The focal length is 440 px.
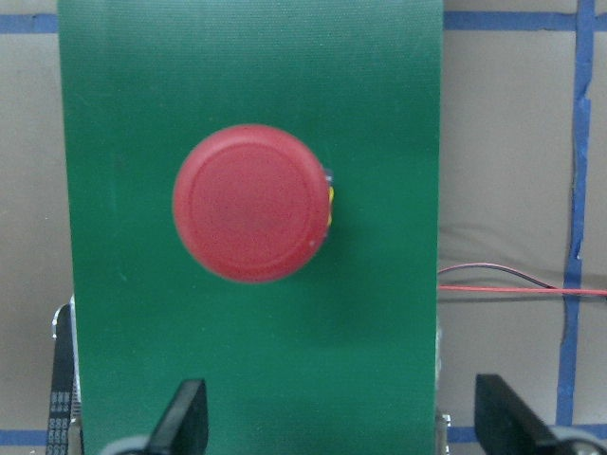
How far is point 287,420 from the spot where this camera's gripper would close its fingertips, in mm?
41

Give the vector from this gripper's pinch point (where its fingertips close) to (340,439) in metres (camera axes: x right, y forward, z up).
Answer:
(0.003, 0.027, -0.033)

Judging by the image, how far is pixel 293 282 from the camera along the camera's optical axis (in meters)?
0.18

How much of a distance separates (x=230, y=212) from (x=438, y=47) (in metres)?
0.10

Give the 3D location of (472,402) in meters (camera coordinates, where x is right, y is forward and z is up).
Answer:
(0.099, 0.260, -0.103)

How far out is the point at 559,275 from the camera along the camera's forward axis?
0.827 feet

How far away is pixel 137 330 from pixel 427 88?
0.15m

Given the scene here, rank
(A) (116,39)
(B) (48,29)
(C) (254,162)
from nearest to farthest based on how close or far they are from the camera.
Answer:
(C) (254,162) → (A) (116,39) → (B) (48,29)

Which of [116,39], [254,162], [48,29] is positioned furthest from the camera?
[48,29]

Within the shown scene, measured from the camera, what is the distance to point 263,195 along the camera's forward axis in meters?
0.13

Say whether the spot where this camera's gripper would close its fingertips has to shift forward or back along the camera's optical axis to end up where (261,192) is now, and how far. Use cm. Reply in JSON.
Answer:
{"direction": "back", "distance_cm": 2.7}

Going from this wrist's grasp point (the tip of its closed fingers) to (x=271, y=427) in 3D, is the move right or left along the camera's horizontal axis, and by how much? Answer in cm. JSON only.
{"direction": "left", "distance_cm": 2.6}

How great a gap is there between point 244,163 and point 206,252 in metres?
0.03

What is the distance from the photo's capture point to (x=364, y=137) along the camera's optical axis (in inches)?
6.81

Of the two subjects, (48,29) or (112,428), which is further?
(48,29)

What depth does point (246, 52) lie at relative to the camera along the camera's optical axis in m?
0.17

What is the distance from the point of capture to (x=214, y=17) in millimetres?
169

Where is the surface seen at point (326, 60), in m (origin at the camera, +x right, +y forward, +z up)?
(0.008, 0.170, 0.065)

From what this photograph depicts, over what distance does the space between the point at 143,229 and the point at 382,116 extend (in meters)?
0.10

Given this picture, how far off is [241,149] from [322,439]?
129 millimetres

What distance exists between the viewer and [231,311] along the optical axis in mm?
181

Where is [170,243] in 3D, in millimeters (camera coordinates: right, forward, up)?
(-55, 178, -6)

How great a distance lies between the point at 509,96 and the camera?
0.796 feet

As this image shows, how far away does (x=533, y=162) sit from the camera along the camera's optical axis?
246mm

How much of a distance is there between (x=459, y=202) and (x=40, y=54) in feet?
0.81
